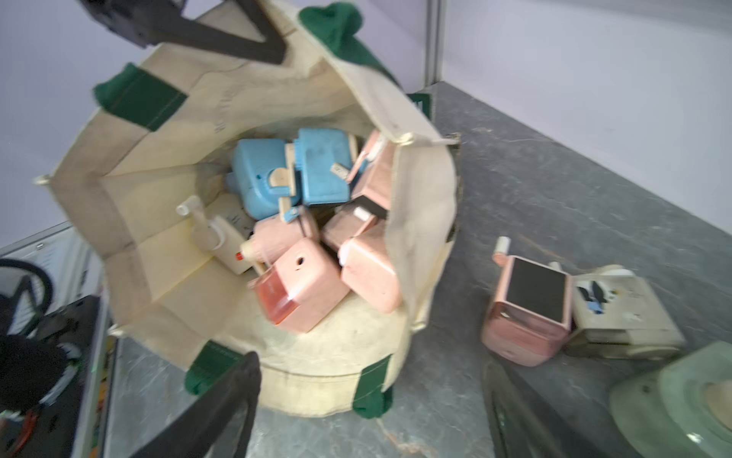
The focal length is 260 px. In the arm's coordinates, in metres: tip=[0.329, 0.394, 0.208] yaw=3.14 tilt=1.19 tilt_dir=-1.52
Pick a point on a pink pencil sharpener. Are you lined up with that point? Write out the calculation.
Pink pencil sharpener: at (527, 325)
Spot straight below the gripper: (396, 429)
Offset right in the picture: about 0.115 m
Offset up in the picture: about 0.056 m
Picture right, in the arm's axes = (cos(yaw), sin(yaw)) = (cos(3.14), sin(3.14)) = (-1.000, 0.002)
Picture up, in the arm's axes = (-sin(yaw), cos(yaw)) = (-0.002, -1.000)
Move = offset right * picture right + offset up * picture up = 0.115 * (-1.000, 0.002) + 0.056 * (-0.002, -1.000) = (-0.115, -0.056) m
Goal = tip + move = (0.329, 0.394) + (-0.115, -0.056) = (0.214, 0.338) m
Distance to move = sqrt((-0.115)^2 + (-0.056)^2) = 0.128 m
Lined up (within 0.02 m)? 0.128 >= 0.02, so no
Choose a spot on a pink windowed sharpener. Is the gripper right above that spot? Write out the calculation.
Pink windowed sharpener: at (301, 288)
Spot straight below the gripper: (396, 429)
Offset right in the picture: about -0.079 m
Offset up in the picture: about 0.094 m
Picture right, in the arm's axes = (cos(yaw), sin(yaw)) = (cos(3.14), sin(3.14)) = (-1.000, 0.002)
Picture up, in the arm's axes = (-sin(yaw), cos(yaw)) = (-0.002, -1.000)
Move = offset right * picture right + offset up * picture up = -0.079 * (-1.000, 0.002) + 0.094 * (-0.002, -1.000) = (0.079, -0.094) m
Goal = tip + move = (0.329, 0.394) + (0.079, -0.094) = (0.408, 0.300) m
Distance to move = sqrt(0.079^2 + (-0.094)^2) = 0.123 m
Lined up (within 0.02 m)? 0.123 >= 0.02, so no
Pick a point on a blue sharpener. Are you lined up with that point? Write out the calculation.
Blue sharpener: at (257, 153)
Spot straight below the gripper: (396, 429)
Offset right in the picture: about -0.130 m
Offset up in the picture: about 0.219 m
Picture right, in the arm's axes = (cos(yaw), sin(yaw)) = (cos(3.14), sin(3.14)) = (-1.000, 0.002)
Picture up, in the arm's axes = (-sin(yaw), cos(yaw)) = (-0.002, -1.000)
Move = offset right * picture right + offset up * picture up = -0.130 * (-1.000, 0.002) + 0.219 * (-0.002, -1.000) = (0.130, -0.219) m
Goal = tip + move = (0.329, 0.394) + (0.130, -0.219) = (0.459, 0.175) m
Distance to move = sqrt(0.130^2 + (-0.219)^2) = 0.255 m
Lined up (within 0.02 m)? 0.255 >= 0.02, so no
